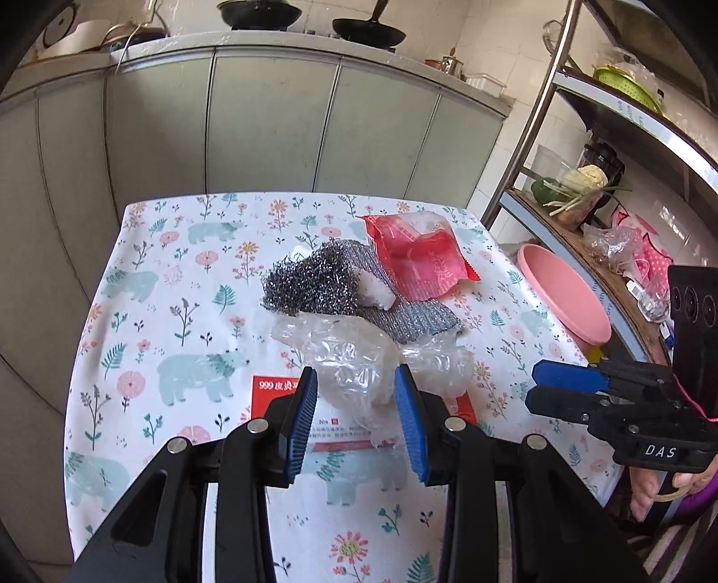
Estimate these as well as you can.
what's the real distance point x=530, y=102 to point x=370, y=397 131.3 cm
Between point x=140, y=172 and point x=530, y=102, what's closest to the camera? point x=140, y=172
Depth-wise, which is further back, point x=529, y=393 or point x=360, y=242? point x=360, y=242
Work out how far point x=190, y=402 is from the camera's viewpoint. 14.1 cm
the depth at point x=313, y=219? 30.8 cm
